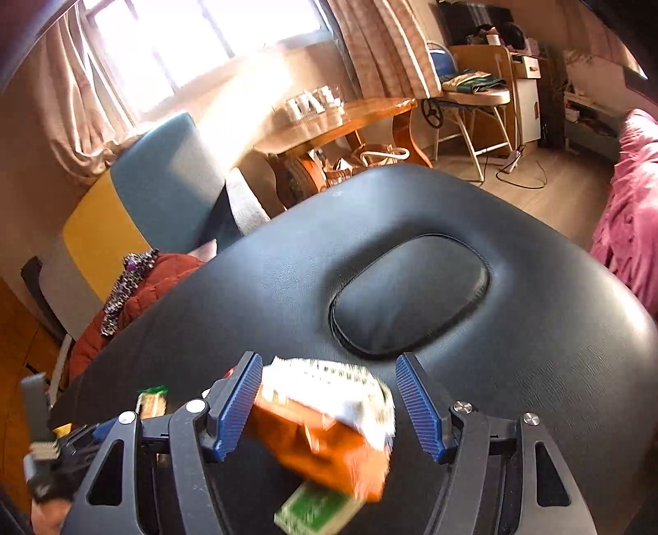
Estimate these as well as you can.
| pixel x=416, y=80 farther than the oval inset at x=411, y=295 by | 613 mm |
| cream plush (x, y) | not visible |
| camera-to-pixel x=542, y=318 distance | 151 mm |
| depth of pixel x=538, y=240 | 196 mm |
